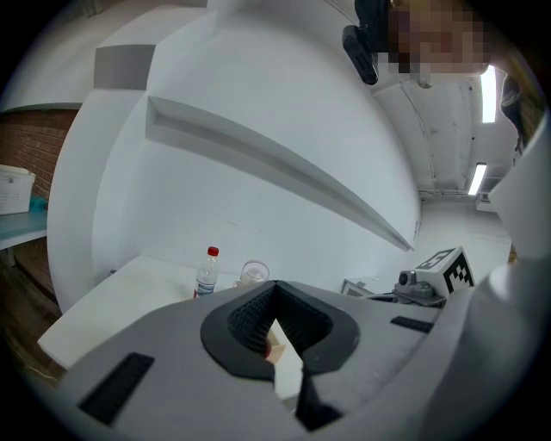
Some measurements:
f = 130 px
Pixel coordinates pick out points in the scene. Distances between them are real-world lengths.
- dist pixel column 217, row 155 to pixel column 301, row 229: 649 mm
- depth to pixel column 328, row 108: 671 mm
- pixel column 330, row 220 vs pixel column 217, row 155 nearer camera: Pixel column 217, row 155
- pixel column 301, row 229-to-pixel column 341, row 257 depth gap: 228 mm
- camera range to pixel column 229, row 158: 598 mm
